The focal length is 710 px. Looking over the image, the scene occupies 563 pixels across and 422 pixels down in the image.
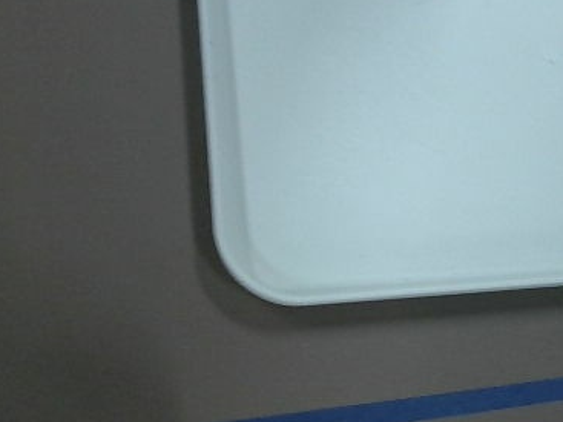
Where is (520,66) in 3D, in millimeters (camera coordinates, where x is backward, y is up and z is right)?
(-366, 75, 124)

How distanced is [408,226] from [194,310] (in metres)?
0.101

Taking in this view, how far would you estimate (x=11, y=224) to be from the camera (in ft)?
0.944

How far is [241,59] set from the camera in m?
0.335

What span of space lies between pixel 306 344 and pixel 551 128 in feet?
0.564

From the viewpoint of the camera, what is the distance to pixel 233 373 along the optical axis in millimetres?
279

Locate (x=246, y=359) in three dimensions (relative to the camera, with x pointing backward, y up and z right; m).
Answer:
(-0.282, -0.059, -0.014)

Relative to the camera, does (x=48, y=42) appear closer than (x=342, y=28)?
Yes

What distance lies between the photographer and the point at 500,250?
317mm

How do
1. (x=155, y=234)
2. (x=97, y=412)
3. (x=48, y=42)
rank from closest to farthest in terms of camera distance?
(x=97, y=412) < (x=155, y=234) < (x=48, y=42)

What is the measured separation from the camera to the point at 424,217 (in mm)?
318

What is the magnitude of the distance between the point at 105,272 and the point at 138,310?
2.0 cm

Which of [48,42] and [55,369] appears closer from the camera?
[55,369]

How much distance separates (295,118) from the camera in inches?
12.91

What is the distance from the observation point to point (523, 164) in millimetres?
341

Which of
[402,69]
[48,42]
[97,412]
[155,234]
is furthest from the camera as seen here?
[402,69]

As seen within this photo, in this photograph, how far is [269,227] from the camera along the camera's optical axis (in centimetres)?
30.3

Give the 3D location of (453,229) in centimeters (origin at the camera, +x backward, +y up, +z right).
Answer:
(-31.8, -0.8, 7.8)

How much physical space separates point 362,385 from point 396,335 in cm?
2.7

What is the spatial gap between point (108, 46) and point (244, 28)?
0.203 feet

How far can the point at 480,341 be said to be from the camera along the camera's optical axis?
11.88 inches

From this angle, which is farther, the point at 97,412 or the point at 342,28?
the point at 342,28

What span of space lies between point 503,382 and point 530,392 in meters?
0.012
